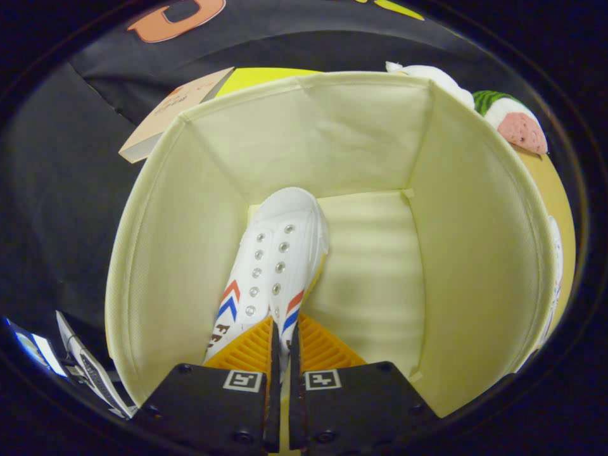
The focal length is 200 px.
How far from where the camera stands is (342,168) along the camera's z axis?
7.54 inches

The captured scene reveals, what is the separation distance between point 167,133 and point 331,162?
5.76 inches

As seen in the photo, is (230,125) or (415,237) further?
(415,237)

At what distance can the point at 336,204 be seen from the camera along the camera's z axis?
229 mm

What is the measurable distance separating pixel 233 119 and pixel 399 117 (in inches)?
5.16

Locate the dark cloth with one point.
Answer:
(45,209)

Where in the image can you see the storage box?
[470,253]

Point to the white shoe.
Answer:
(273, 260)

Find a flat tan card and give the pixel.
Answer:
[172,114]

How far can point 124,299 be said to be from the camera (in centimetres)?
7.6

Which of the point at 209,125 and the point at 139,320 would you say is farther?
the point at 209,125

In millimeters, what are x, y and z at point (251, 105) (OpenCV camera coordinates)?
(-36, -103, 119)

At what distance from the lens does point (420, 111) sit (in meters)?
0.115

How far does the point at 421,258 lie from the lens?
19.2cm

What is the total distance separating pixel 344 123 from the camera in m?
0.140

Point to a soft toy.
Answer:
[511, 120]

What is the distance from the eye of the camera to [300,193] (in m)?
0.183

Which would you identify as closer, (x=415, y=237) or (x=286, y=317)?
(x=286, y=317)

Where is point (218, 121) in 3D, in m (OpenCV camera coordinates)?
(-0.065, -0.097, 0.129)

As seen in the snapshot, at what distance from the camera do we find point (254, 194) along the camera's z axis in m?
0.222

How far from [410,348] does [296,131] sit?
0.848 ft

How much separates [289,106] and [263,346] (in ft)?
0.610
